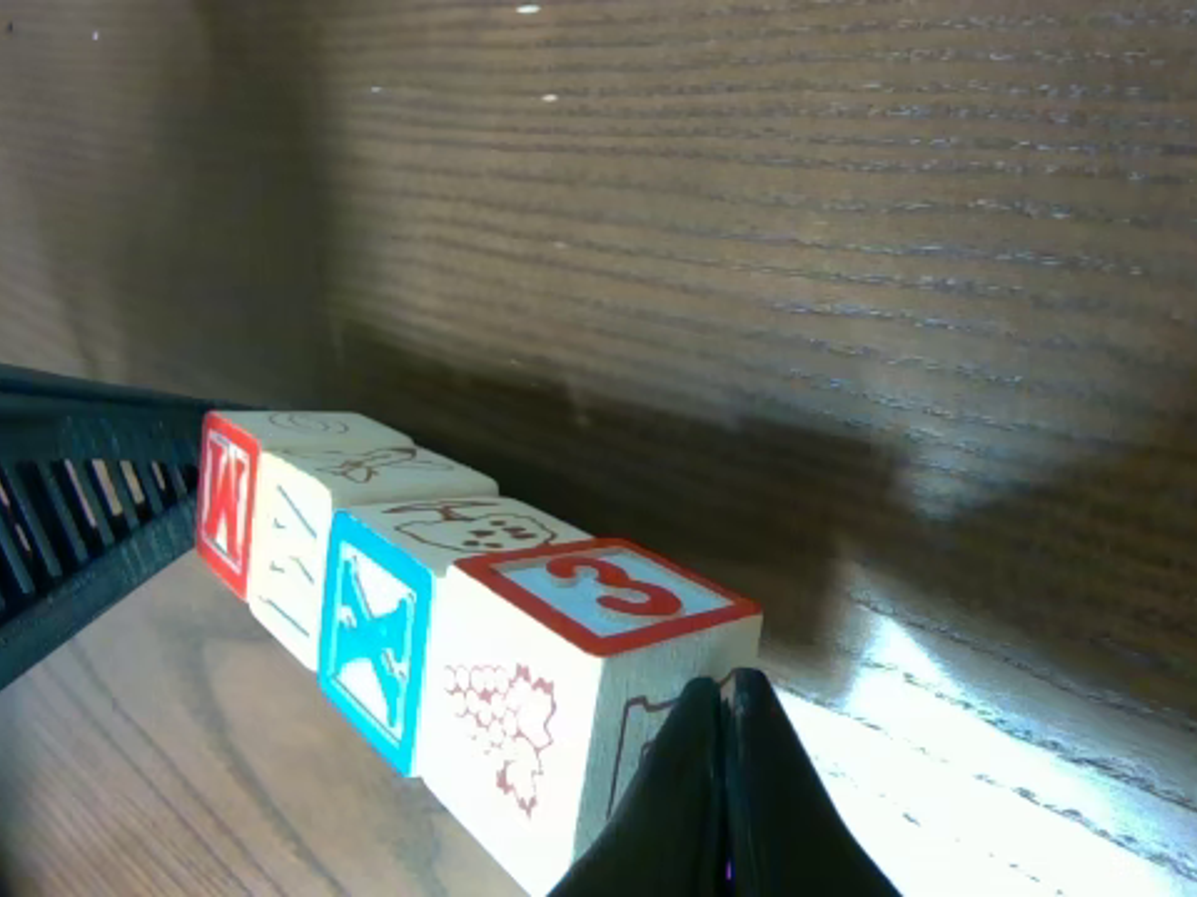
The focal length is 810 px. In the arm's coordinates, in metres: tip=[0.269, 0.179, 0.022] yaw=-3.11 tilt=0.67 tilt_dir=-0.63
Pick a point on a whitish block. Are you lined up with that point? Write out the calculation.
Whitish block: at (315, 482)
Going straight down, the gripper lands at: (821, 666)
Offset right in the image ≈ -0.069 m
Offset up in the image ≈ 0.028 m
Image right, in the arm's axes = (cos(yaw), sin(yaw)) = (cos(-3.11), sin(-3.11)) = (-1.000, -0.032)
Image up, in the arm's axes = (-sin(yaw), cos(yaw)) = (0.032, -1.000)
Move = offset right × image right + offset up × image up = -0.069 × (-1.000, -0.032) + 0.028 × (0.032, -1.000) = (0.070, -0.026) m
Target = tip + move = (0.269, 0.179) + (0.070, -0.026) = (0.339, 0.153) m
Length of the move = √(0.070² + (-0.026)²) = 0.075 m
Lined up (within 0.02 m)? 0.075 ≥ 0.02, so no
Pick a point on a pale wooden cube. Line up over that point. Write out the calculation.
Pale wooden cube: at (243, 434)
Going straight down, the gripper lands at: (821, 666)
Offset right in the image ≈ -0.098 m
Offset up in the image ≈ 0.035 m
Image right, in the arm's axes = (cos(yaw), sin(yaw)) = (cos(-3.11), sin(-3.11)) = (-1.000, -0.032)
Image up, in the arm's axes = (-sin(yaw), cos(yaw)) = (0.032, -1.000)
Move = offset right × image right + offset up × image up = -0.098 × (-1.000, -0.032) + 0.035 × (0.032, -1.000) = (0.099, -0.032) m
Target = tip + move = (0.269, 0.179) + (0.099, -0.032) = (0.368, 0.147) m
Length of the move = √(0.099² + (-0.032)²) = 0.104 m
Already lined up (within 0.02 m)? 0.104 ≥ 0.02, so no
